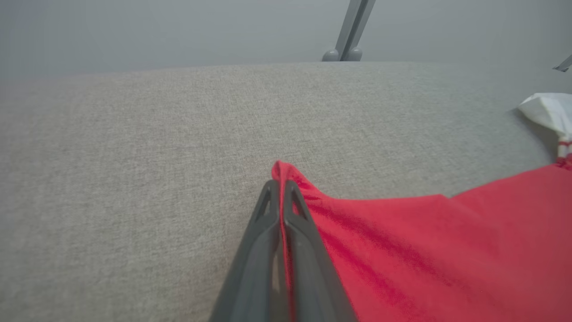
Q1. How much further from the lens than the point at (389, 199) is the point at (470, 75)? Roughly is fine. Reply in plain English.
A1. Approximately 153 mm.

Q2. How much further from the lens than the point at (379, 297) is the point at (400, 87)? Roughly is fine. Reply in plain English.
A2. Approximately 126 mm.

Q3. How much further from the lens than the point at (373, 278) is the point at (421, 88)? Roughly is fine. Reply in plain English.
A3. Approximately 128 mm.

Q4. Judging from the image, how far is the point at (400, 87) from the point at (373, 278)? Roughly is fine. Reply in plain English.
A4. It comes to 197 mm.

Q5. Kindly provide the distance between the point at (470, 75) and the point at (389, 199). Roughly is fine. Reply in plain English.
A5. Roughly 280 mm.

